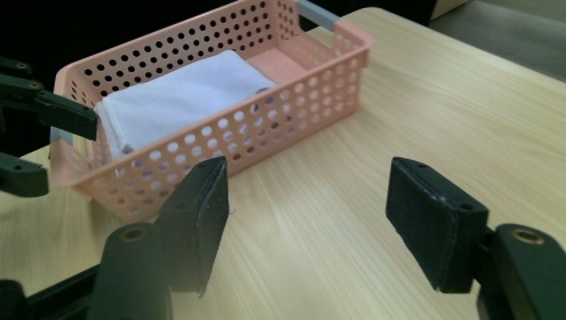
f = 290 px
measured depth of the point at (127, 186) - 23.7 cm
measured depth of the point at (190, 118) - 31.8 cm
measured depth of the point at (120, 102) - 33.2 cm
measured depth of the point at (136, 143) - 30.0 cm
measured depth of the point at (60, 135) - 24.6 cm
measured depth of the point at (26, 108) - 19.7 cm
